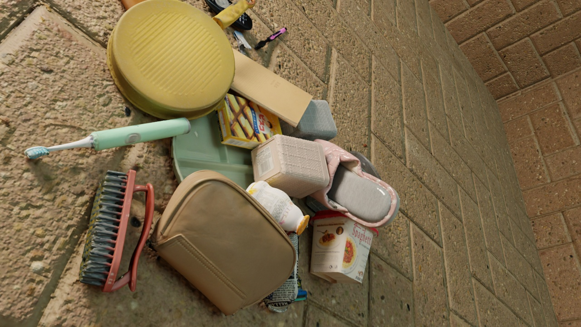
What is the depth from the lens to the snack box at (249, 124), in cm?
76.1
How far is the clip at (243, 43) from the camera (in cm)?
89.5
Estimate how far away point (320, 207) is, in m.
0.83
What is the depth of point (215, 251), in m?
0.55
